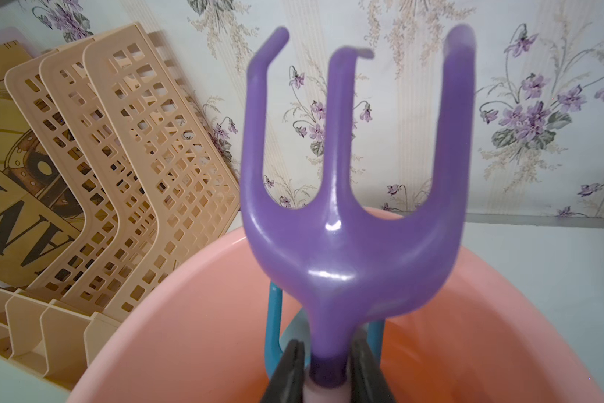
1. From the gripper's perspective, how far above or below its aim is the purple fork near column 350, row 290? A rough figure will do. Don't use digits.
Three centimetres up.
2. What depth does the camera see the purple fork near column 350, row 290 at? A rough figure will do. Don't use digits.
Eight centimetres.
